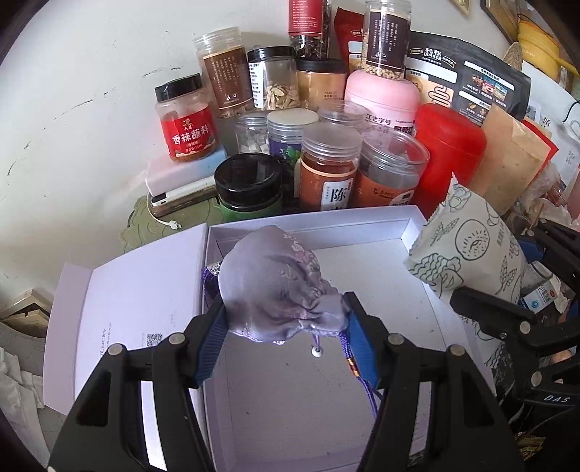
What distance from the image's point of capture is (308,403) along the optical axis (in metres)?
0.149

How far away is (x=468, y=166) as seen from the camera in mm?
195

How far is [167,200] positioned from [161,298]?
0.165 metres

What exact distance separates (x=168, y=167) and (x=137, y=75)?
145 mm

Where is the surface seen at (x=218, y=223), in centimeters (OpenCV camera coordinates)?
(-8.9, -1.3, 27.8)

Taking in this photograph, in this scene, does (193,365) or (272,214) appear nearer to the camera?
(193,365)

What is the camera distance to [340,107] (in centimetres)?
23.5

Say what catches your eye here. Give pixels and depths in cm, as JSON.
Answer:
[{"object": "open white box", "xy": [413, 221], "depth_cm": 22.5}, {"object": "red canister", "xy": [450, 156], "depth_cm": 19.4}, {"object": "lilac drawstring pouch", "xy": [276, 287], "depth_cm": 9.5}, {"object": "black-lidded jar", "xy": [250, 188], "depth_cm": 20.8}, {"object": "pink canister", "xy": [381, 98], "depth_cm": 21.7}, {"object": "packet", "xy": [468, 250], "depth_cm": 8.4}]

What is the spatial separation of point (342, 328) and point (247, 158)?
205 millimetres

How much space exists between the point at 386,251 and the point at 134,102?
38.6 centimetres

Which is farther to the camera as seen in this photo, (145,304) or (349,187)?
(349,187)

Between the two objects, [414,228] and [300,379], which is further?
[414,228]

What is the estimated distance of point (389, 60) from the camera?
0.186 metres

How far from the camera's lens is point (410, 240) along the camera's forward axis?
236 mm

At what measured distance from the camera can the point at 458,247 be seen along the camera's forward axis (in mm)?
87

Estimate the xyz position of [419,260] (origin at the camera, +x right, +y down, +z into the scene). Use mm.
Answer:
(67, 13, 98)

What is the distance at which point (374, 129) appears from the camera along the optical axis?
230 mm

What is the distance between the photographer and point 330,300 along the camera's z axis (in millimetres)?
97
